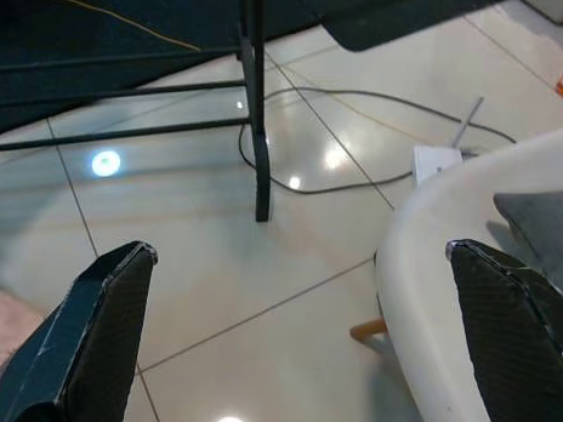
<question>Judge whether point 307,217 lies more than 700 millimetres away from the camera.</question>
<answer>yes</answer>
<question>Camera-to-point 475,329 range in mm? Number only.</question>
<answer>101</answer>
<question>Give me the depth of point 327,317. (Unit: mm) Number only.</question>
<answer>891</answer>
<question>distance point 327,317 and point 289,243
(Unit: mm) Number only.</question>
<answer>166</answer>
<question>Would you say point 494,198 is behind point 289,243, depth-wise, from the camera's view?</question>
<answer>no</answer>
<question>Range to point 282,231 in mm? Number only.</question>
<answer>990</answer>
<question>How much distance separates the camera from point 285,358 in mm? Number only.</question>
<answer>849</answer>
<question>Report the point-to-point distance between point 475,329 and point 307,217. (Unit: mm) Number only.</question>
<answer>910</answer>
